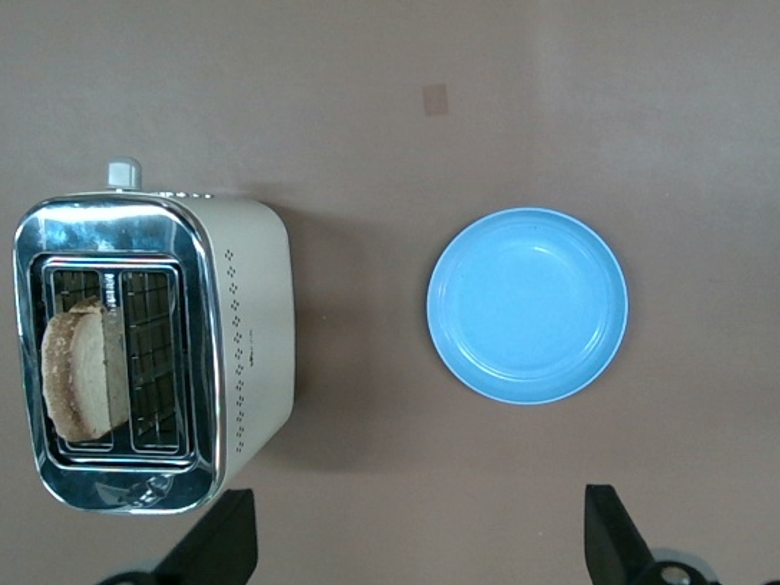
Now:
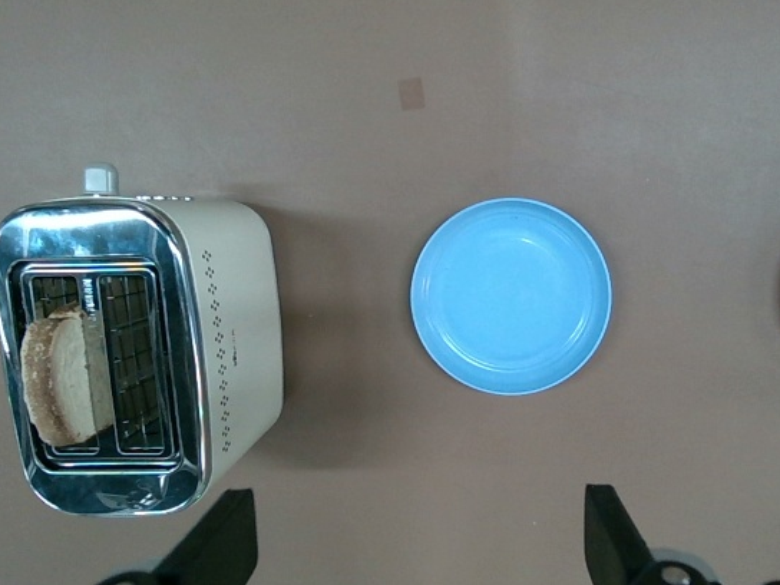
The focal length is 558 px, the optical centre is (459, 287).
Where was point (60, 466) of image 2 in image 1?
[73, 462]
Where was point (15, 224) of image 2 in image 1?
[38, 216]
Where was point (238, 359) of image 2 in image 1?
[255, 359]
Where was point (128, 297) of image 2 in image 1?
[148, 293]
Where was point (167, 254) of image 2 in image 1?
[191, 252]
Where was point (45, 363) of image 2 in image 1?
[65, 358]
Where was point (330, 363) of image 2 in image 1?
[342, 366]
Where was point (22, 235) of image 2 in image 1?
[45, 228]
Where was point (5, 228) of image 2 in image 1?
[28, 220]
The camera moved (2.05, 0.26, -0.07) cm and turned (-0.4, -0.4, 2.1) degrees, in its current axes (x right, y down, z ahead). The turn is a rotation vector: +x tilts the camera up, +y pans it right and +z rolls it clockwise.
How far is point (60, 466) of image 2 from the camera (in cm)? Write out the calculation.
Match in image 1: (73, 462)
Lens distortion: small
Corrected for the turn = (73, 462) rotated by (0.4, 0.4, -2.1) degrees = (86, 471)
Parallax in x = 86 − 60 = 26 px
Pixels from centre = 86 − 459 = -373 px
Depth = (focal length × move right − pixels from centre × move ahead) / parallax = (558 × 2.05 − (-373) × (-0.07)) / 26 = (1143.9 − 26.11) / 26 = 1117.79 / 26 = 43.0 cm
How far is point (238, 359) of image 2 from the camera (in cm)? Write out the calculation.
Match in image 1: (255, 359)
Lens distortion: small
Corrected for the turn = (255, 359) rotated by (0.4, 0.4, -2.1) degrees = (262, 362)
Parallax in x = 262 − 238 = 24 px
Pixels from centre = 262 − 459 = -197 px
Depth = (focal length × move right − pixels from centre × move ahead) / parallax = (558 × 2.05 − (-197) × (-0.07)) / 24 = (1143.9 − 13.79) / 24 = 1130.11 / 24 = 47.1 cm
